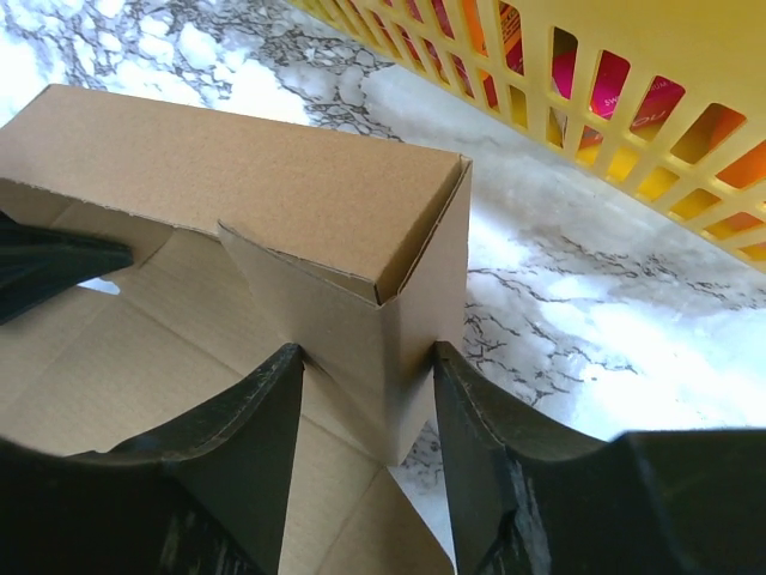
sensor-to-upright cardboard at [383, 324] distance:
10.8cm
the upright cardboard at [383, 324] lateral offset from the fingertips:
0.5cm to the right
